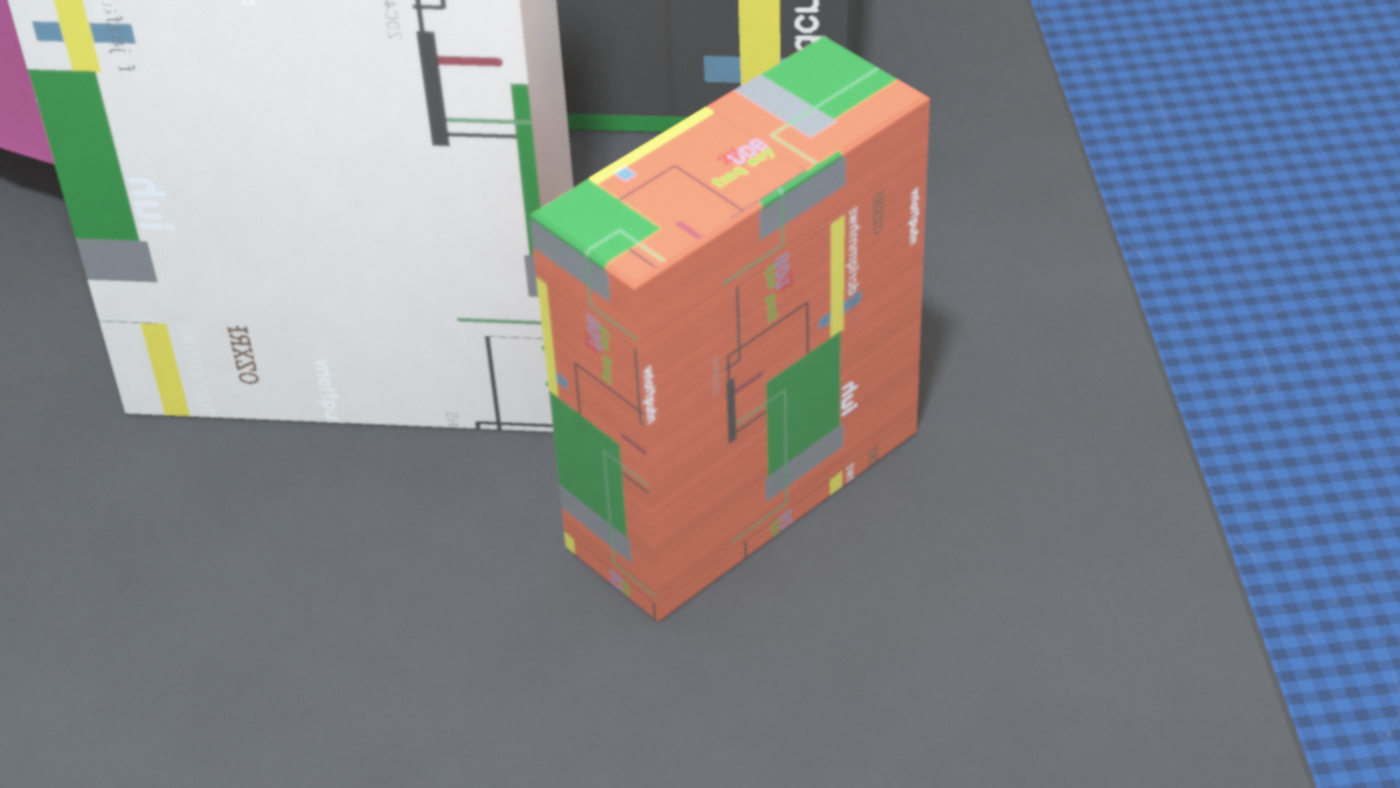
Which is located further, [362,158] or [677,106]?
[677,106]

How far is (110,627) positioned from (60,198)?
138 mm

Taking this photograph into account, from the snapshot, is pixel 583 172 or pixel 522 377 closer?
pixel 522 377

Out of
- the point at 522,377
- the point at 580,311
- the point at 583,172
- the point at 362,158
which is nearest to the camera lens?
the point at 580,311

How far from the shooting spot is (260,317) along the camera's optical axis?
0.50 m

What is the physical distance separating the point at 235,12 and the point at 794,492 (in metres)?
0.14

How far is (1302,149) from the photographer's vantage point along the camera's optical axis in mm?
1713

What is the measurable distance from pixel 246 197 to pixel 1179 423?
19.9 cm

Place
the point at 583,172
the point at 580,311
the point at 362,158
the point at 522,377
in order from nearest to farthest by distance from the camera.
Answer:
1. the point at 580,311
2. the point at 362,158
3. the point at 522,377
4. the point at 583,172

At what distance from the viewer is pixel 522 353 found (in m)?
0.50

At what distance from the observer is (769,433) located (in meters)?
0.47

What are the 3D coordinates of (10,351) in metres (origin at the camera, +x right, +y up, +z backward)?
(-0.154, 0.009, -0.542)

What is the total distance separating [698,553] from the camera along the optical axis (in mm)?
476

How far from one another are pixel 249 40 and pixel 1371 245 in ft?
4.28

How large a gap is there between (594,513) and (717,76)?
5.61 inches

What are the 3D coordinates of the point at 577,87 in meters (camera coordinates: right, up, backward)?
(-0.029, 0.073, -0.581)

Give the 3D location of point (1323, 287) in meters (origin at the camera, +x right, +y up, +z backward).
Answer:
(0.414, 0.071, -1.611)

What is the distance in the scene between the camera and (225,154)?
0.47 m

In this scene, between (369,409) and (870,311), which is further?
(369,409)

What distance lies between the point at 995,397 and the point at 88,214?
192 mm

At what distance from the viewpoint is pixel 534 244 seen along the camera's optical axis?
43.6 cm

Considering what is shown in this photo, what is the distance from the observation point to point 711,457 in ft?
1.51

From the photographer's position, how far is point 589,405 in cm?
45.3
